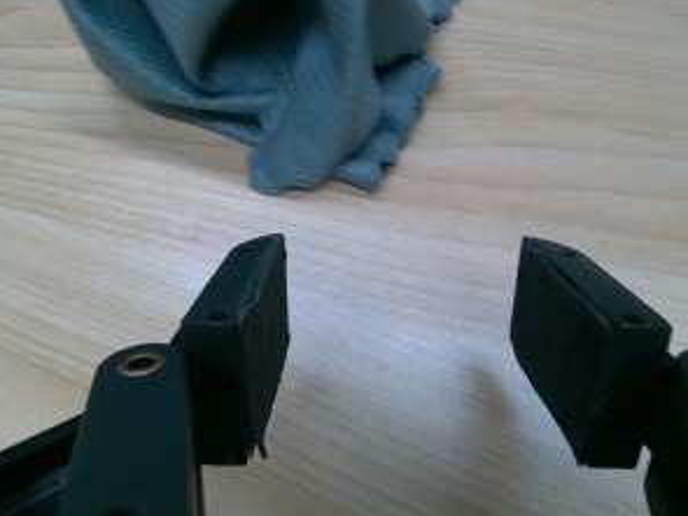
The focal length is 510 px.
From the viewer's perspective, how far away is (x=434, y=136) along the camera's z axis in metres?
0.157

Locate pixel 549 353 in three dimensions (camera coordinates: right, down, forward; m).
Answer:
(0.034, 0.016, 0.084)

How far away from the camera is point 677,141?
0.152m

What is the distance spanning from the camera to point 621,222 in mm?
137

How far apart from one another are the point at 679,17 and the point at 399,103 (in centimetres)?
12.4

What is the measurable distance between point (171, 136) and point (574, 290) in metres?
0.131

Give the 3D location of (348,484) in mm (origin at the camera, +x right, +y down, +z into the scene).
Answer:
(1, 47, 104)

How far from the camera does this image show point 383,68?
6.57 inches

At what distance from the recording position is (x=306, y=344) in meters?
0.122

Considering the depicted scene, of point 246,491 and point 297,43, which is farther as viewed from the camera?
point 297,43

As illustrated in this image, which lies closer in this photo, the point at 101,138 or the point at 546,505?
the point at 546,505

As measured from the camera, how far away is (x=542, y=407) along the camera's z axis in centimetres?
11.0

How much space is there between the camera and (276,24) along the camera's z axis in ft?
0.494

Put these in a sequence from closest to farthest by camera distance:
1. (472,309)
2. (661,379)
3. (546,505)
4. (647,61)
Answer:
(661,379) → (546,505) → (472,309) → (647,61)

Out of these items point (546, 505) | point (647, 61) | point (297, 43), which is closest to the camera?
point (546, 505)

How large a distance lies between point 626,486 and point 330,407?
2.50 inches

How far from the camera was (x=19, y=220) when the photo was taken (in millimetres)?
146

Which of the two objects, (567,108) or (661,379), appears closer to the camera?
(661,379)

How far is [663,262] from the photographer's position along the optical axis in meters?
0.129

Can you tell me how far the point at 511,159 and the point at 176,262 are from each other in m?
0.101

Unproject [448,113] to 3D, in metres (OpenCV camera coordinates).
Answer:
(0.034, -0.047, 0.162)

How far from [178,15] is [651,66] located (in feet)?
0.510

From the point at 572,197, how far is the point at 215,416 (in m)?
0.115
